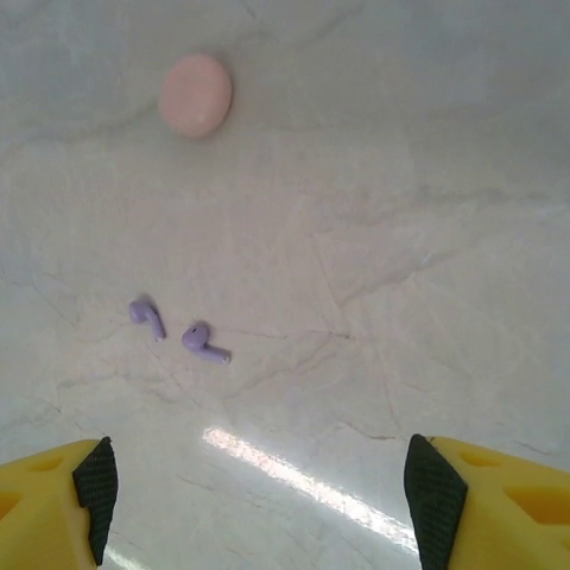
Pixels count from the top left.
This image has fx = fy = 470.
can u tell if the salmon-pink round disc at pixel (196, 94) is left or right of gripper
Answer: left
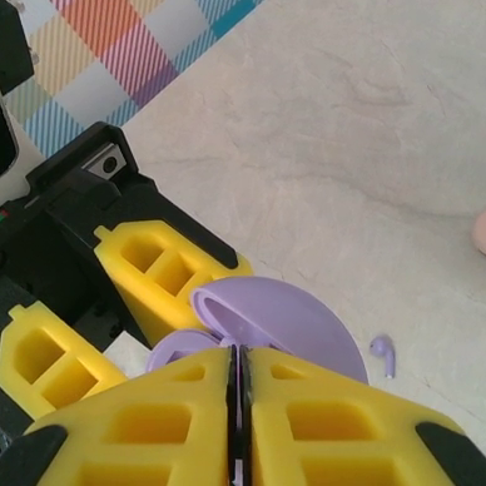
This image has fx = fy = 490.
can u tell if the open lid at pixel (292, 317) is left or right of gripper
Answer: right
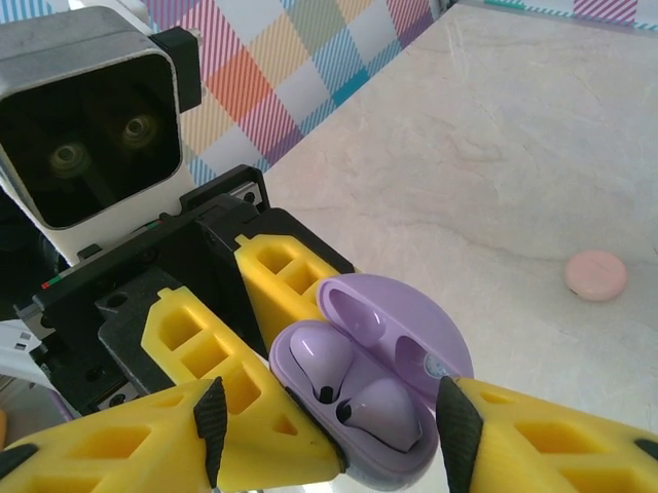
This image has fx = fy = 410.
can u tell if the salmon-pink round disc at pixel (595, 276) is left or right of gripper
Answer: right
